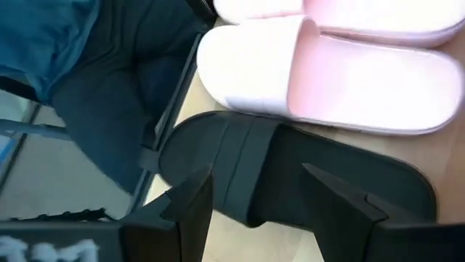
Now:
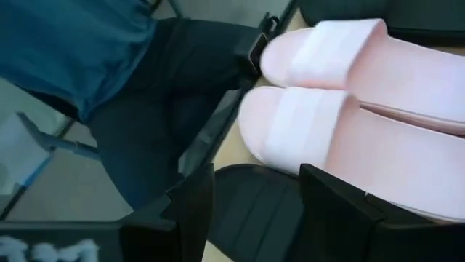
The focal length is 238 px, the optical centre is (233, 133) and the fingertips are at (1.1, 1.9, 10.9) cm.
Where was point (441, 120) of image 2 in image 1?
[404, 35]
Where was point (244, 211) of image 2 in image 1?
[211, 157]
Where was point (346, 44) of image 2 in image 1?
out of view
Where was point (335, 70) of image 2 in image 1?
out of view
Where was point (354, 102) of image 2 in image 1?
[313, 26]
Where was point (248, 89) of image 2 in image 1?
[204, 33]
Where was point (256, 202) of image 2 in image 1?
[221, 147]
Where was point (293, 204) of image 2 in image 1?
[258, 144]
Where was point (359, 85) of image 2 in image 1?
[317, 8]
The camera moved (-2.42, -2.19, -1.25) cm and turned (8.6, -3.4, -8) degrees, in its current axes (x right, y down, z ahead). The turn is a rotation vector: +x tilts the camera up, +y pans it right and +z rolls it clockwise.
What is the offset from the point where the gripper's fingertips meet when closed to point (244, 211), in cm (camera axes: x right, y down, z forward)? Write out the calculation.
Match in image 1: (211, 157)
Lens distortion: small
With the camera's turn undone = (211, 157) rotated by (-8.6, 3.4, 8) degrees = (219, 191)
Shift in x = 219 − 244 = -25 px
Pixels from centre = 219 − 233 = -14 px
Depth = (focal length × move right − pixels from centre × move ahead) / shift = (238 × (-2.42) − (-14) × (-1.25)) / (-25) = (-575.96 − 17.5) / (-25) = -593.46 / (-25) = 23.7 cm
Right of the camera = (x − centre x) × depth / focal length = (244 − 233) × 23.7 / 238 = 1.1 cm
Down from the camera = (y − centre y) × depth / focal length = (211 − 133) × 23.7 / 238 = 7.8 cm
From the fingertips = (right, down, depth) − fingertips = (1.1, 7.8, 23.7) − (1.1, 1.9, 10.9) = (0.0, 5.9, 12.8) cm
Between the fingers? no
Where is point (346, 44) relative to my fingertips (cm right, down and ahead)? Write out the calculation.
Match in image 1: out of view, so can't triangulate
Depth by eye ≈ 25.2 cm
Right of the camera ≈ 12.1 cm
Down from the camera ≈ -9.5 cm
From the fingertips = (right, down, depth) − fingertips = (12.1, -9.5, 25.2) − (1.1, 1.9, 10.9) = (11.0, -11.4, 14.3) cm
Between the fingers? no
